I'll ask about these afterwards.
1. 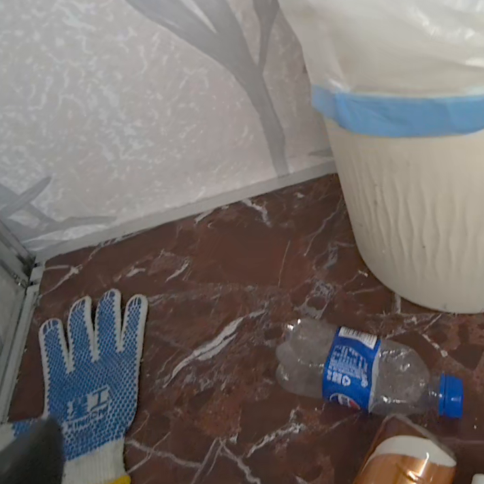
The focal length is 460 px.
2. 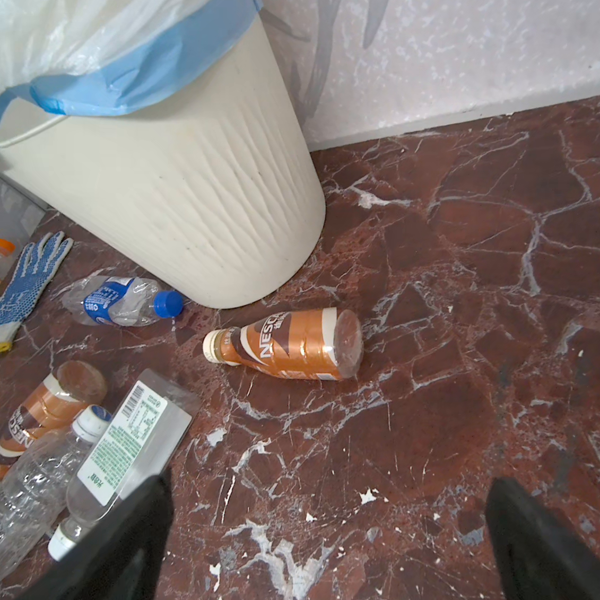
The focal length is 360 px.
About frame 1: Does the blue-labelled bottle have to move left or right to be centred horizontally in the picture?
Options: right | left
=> left
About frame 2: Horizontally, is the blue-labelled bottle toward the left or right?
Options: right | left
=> left
